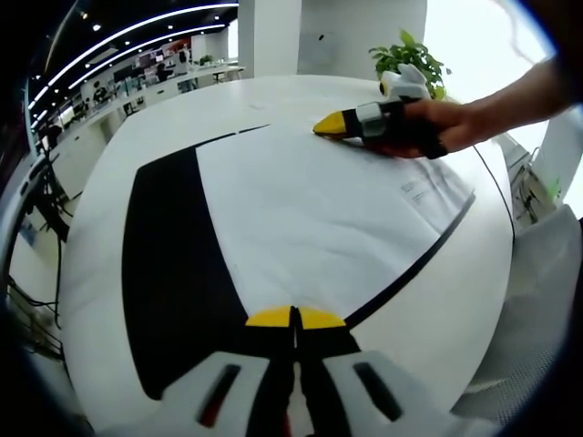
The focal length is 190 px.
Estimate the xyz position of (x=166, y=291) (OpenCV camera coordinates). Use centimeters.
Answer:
(-10.1, 5.8, 12.0)

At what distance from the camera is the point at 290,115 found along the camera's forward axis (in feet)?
1.17

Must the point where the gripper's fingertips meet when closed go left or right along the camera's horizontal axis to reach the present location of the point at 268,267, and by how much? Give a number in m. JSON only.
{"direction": "left", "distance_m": 0.022}

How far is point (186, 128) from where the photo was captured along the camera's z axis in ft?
1.07

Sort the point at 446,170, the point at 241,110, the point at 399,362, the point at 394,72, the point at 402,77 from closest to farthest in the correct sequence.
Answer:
the point at 399,362, the point at 402,77, the point at 446,170, the point at 241,110, the point at 394,72

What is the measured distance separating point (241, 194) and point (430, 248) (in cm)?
20.1

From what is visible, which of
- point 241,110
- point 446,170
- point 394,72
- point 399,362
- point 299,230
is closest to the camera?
point 399,362

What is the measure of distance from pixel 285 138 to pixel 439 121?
0.22m

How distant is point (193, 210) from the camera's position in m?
0.18

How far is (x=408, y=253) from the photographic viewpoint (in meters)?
0.15

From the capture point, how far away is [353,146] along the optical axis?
0.26m

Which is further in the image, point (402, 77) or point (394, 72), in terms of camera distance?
point (394, 72)

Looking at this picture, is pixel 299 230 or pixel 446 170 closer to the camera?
pixel 299 230

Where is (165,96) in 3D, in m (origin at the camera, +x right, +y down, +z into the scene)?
(-1.367, -1.297, 1.391)

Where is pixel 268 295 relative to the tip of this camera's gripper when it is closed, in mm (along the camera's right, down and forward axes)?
(-21, -5, 10)

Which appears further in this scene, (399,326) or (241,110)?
(241,110)

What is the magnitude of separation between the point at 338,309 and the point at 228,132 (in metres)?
0.32

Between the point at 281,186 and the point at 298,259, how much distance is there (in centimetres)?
8.7

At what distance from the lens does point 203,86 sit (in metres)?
3.41

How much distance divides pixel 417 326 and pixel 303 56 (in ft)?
12.76

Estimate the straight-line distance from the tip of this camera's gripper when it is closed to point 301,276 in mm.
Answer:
26

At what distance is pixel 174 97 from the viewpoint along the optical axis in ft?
2.02

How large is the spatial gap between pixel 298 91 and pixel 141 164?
52.0 cm

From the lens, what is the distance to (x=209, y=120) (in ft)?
1.15

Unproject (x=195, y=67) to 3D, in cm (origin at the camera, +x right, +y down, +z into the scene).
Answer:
(-152.8, -234.6, 199.1)

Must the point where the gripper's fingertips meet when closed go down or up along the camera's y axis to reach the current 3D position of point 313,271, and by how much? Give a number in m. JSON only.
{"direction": "up", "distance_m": 0.019}

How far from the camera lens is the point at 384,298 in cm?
12.6
